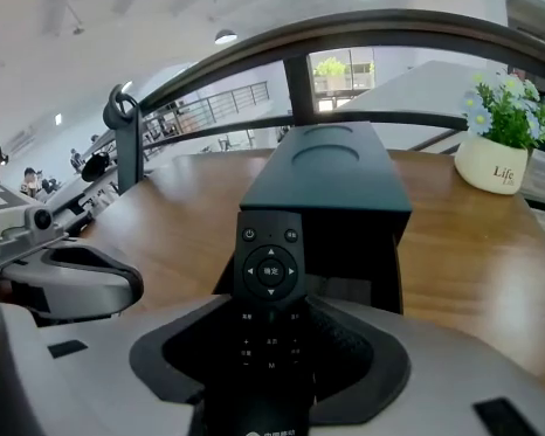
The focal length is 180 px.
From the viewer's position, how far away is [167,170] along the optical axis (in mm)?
551

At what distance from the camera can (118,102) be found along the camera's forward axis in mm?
494

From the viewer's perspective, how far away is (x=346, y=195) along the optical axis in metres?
0.14

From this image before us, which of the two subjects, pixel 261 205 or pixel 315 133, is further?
pixel 315 133

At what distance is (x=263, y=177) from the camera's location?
0.19 meters

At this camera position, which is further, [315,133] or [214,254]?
[315,133]

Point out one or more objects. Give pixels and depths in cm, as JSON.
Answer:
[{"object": "slim black remote control", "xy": [270, 309], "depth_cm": 9.7}]

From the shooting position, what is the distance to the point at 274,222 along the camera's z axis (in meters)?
0.11

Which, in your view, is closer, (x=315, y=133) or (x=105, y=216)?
(x=315, y=133)

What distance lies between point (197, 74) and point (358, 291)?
0.68 meters

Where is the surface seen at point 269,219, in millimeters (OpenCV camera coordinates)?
(-2, 1, 108)

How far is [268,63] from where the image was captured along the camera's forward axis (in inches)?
14.25

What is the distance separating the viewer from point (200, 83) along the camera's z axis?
0.46m

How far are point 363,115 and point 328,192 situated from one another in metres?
0.35

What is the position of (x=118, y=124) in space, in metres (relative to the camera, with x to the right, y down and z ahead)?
(-0.709, -0.427, 0.592)

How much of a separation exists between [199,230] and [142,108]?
0.82m

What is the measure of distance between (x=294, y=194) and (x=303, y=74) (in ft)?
1.26

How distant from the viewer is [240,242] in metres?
0.10
